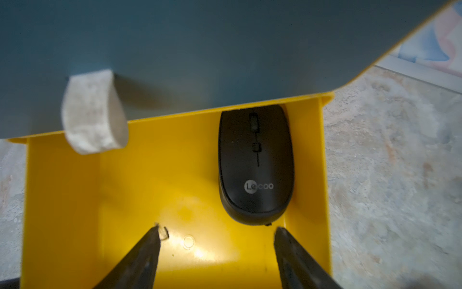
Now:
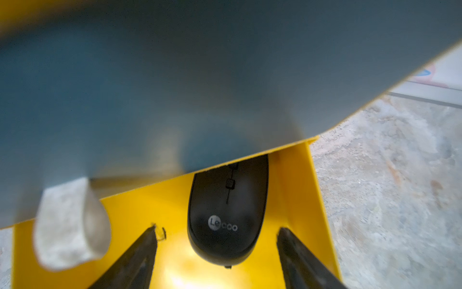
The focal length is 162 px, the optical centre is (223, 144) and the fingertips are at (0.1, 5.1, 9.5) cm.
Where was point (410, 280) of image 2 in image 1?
[384, 246]
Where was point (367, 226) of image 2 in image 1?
[354, 196]
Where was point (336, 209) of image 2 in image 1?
[328, 178]
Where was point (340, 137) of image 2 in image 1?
[344, 112]
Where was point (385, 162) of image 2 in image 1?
[383, 140]
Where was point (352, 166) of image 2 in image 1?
[351, 140]
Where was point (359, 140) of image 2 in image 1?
[363, 116]
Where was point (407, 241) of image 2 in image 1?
[388, 213]
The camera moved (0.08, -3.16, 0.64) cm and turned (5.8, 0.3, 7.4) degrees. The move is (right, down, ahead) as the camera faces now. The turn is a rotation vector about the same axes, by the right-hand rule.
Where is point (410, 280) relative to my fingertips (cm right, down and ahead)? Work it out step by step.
In image 1: (384, 246)
Lens distortion: small
With the camera's turn undone = (384, 246) rotated by (-5.8, -0.3, -7.4) degrees = (406, 246)
Disparity in y = 246 - 280 = -34 px
Pixels from centre = 246 - 144 = 102 px
Depth = (focal length · move down - pixels from centre · move ahead) / disparity = (162 · (-3.16) - 102 · 0.64) / (-34) = (-511.92 - 65.28) / (-34) = -577.2 / (-34) = 17.0 cm
Right of the camera ≈ 19.7 cm
Down from the camera ≈ 13.3 cm
From the fingertips = (right, down, depth) - fingertips = (19.7, 13.3, 17.0) - (0.1, 5.1, 9.5) = (19.6, 8.2, 7.5) cm
Between the fingers? no
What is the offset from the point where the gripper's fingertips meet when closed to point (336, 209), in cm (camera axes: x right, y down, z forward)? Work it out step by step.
In image 1: (328, 178)
Lens distortion: small
With the camera's turn undone = (328, 178) rotated by (-5.8, -0.3, -7.4) degrees = (334, 181)
Disparity in y = 181 - 209 = -28 px
Pixels from centre = 181 - 144 = 37 px
Depth = (focal length · move down - pixels from centre · move ahead) / disparity = (162 · (-3.16) - 37 · 0.64) / (-28) = (-511.92 - 23.68) / (-28) = -535.6 / (-28) = 19.1 cm
Right of the camera ≈ 13.4 cm
Down from the camera ≈ 7.2 cm
From the fingertips = (right, down, depth) - fingertips = (13.4, 7.2, 19.1) - (0.1, 5.1, 9.5) = (13.3, 2.1, 9.6) cm
Between the fingers? no
